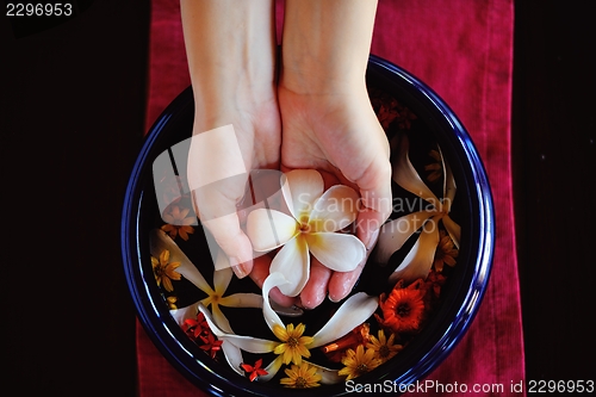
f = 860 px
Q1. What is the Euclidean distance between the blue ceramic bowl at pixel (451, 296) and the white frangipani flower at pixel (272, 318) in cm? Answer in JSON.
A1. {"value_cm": 13.7}

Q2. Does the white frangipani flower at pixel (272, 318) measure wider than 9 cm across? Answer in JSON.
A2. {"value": true}

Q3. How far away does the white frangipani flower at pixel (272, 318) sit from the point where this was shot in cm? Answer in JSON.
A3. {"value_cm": 65.9}

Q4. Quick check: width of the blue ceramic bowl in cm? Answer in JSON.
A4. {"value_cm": 28.5}

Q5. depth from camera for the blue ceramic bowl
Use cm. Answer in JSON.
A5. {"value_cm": 64.7}

